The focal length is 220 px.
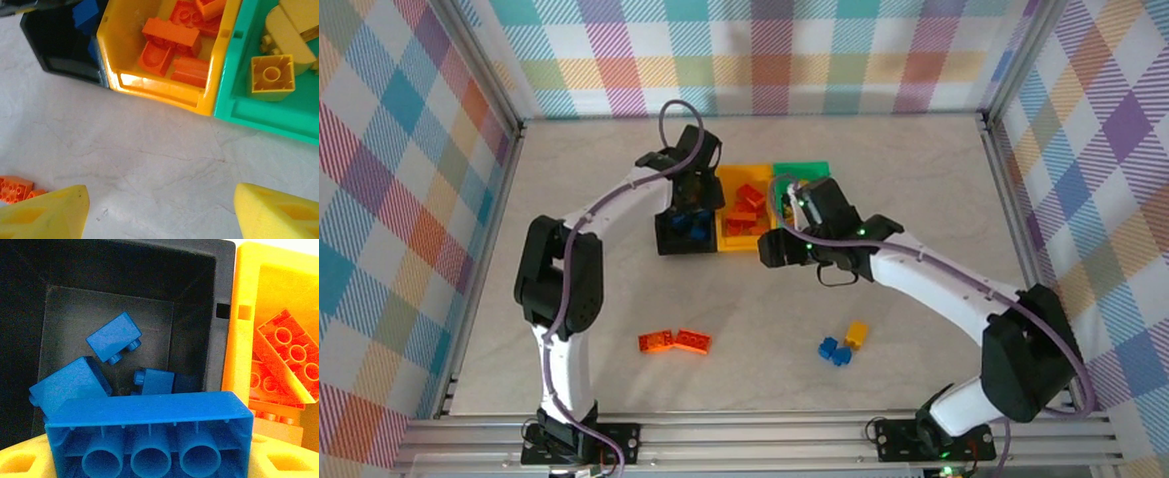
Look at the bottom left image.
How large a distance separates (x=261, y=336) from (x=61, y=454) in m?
0.143

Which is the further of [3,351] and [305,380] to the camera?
[305,380]

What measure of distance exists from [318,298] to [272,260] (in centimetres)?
5.6

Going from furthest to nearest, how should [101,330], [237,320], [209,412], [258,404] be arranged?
[258,404], [101,330], [237,320], [209,412]

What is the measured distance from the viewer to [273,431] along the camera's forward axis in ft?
0.505

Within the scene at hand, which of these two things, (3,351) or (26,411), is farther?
(26,411)

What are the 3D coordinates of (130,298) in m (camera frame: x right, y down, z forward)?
(-0.023, -0.048, 0.171)

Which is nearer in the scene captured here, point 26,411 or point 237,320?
point 237,320

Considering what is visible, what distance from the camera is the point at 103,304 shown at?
169 millimetres

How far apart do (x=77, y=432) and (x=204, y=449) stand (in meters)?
0.045

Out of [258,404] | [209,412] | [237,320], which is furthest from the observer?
[258,404]

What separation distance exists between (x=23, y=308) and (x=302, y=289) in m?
0.163

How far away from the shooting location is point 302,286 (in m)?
0.124

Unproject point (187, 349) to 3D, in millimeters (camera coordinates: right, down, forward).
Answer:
(17, -6, 132)

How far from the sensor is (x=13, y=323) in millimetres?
118

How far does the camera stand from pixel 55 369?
162 millimetres

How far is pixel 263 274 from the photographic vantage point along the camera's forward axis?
0.371 ft

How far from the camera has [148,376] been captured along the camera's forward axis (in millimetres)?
143

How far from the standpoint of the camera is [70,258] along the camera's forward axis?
0.384ft

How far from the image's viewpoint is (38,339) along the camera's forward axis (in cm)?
15.5

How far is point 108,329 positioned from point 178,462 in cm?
9.0

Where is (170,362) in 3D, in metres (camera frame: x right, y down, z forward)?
(0.008, 0.003, 0.170)
